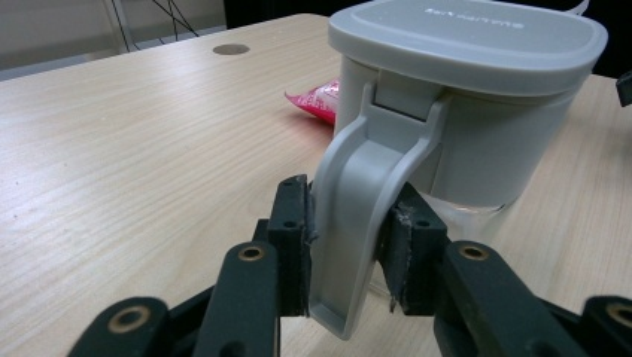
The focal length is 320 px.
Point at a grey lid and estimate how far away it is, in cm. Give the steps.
Location: (482, 46)
Edges: (330, 28), (595, 59)
Size in pixels = √((595 − 330)² + (59 − 28)²) = 267 px
Physical size ≈ 6.4 cm
Depth = focal length × physical size / size in pixels = 320 × 6.4 / 267 = 7.7 cm
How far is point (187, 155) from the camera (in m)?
0.236
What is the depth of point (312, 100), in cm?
26.8
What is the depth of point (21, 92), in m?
0.305
